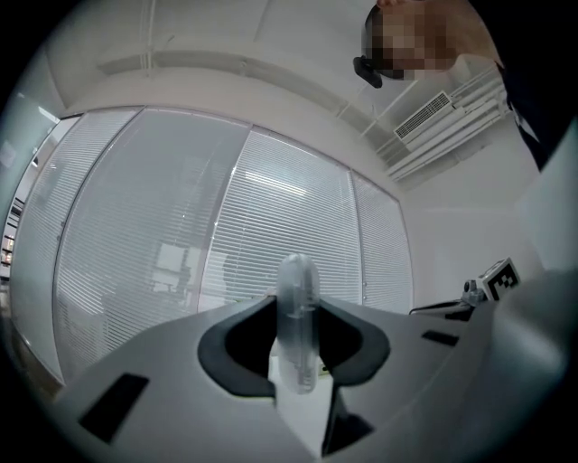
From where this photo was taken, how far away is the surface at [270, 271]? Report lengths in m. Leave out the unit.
0.687
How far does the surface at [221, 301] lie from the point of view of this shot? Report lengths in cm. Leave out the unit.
55.2
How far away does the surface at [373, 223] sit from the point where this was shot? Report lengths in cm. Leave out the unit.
117.5
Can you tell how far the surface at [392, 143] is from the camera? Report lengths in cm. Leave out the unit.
155.4
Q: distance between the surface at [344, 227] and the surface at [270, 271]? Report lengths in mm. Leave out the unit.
651
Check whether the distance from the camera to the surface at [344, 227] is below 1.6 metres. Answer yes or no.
Yes.
